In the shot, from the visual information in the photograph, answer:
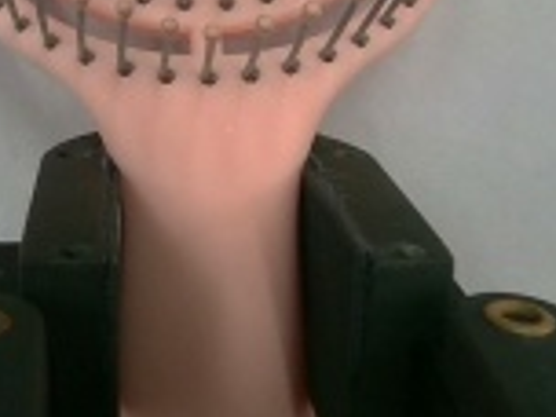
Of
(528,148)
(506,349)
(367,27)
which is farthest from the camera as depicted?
(528,148)

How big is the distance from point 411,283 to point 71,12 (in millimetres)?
49

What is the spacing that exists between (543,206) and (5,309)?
0.262ft

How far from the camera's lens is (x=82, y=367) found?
0.247 feet

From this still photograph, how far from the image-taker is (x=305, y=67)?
0.316 feet

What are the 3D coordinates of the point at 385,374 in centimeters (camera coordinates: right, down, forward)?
(1.0, 1.7, 8.2)

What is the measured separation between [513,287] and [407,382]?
0.041 metres

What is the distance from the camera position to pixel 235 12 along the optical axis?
95mm

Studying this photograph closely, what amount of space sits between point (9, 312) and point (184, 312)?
24 millimetres

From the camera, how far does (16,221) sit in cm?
10.8

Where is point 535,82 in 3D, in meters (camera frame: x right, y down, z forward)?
(0.036, -0.018, 0.123)

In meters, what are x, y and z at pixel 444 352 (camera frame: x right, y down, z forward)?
(0.015, 0.014, 0.078)

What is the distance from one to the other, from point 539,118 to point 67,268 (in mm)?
77

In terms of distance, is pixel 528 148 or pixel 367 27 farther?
pixel 528 148

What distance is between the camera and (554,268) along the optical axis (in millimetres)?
119

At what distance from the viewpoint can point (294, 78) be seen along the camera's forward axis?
9.6 cm

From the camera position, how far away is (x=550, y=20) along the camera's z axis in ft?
0.409

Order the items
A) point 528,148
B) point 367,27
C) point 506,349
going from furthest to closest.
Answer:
point 528,148, point 367,27, point 506,349

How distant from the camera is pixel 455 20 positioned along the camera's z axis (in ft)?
0.401

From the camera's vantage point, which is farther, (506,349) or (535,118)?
(535,118)

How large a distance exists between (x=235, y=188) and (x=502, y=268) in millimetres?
45

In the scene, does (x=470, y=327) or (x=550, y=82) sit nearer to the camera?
(x=470, y=327)

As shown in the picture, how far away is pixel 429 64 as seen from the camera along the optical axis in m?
0.121
